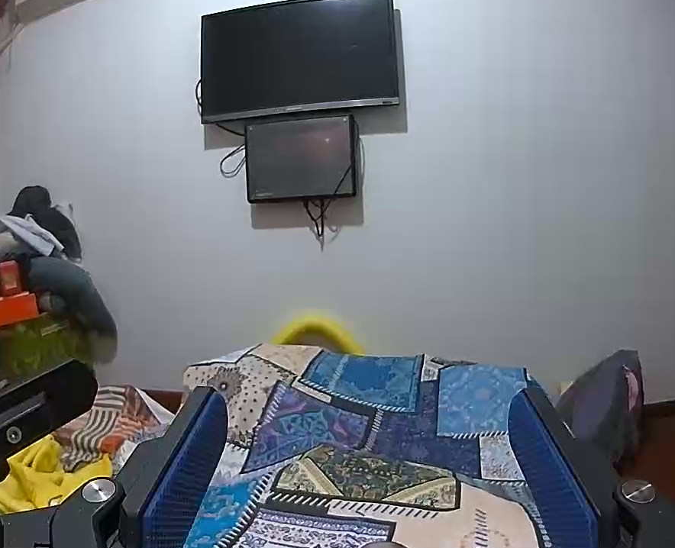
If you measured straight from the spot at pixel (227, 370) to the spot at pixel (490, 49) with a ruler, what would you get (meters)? roughly 1.385 meters
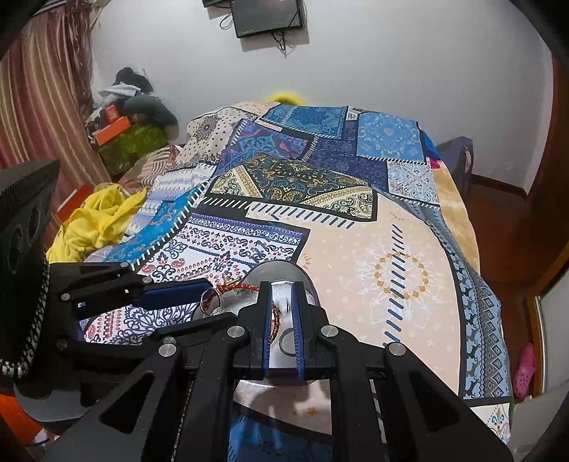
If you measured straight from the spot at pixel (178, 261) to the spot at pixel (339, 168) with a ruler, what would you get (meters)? roughly 0.400 meters
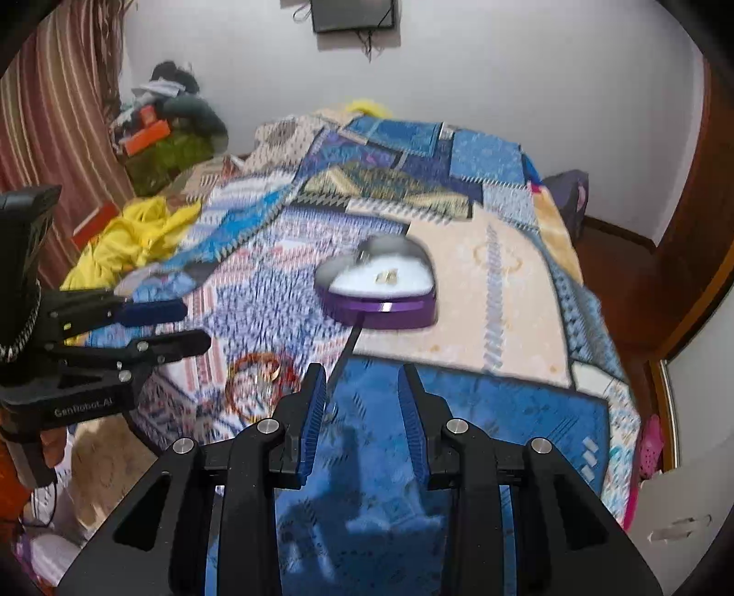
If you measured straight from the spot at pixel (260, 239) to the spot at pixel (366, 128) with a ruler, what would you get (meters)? roughly 0.582 meters
